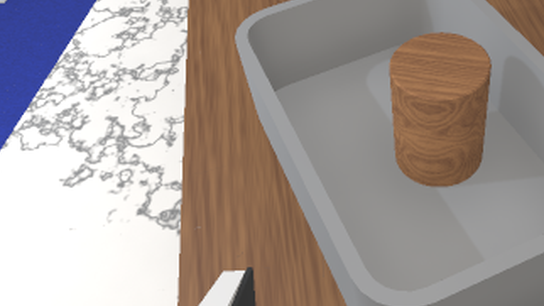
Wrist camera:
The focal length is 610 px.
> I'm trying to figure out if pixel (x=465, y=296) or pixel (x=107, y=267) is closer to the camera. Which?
Pixel (x=465, y=296).
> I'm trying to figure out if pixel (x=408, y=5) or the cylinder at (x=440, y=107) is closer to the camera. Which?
The cylinder at (x=440, y=107).
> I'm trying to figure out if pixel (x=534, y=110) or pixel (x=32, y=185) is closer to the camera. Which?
Pixel (x=534, y=110).
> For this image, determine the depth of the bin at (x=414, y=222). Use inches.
13.8 inches.
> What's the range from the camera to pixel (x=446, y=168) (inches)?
13.7 inches.
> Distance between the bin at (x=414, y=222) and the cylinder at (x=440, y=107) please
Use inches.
3.0 inches.
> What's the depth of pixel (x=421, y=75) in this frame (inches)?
12.6 inches.
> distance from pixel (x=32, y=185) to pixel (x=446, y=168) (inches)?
11.0 inches.
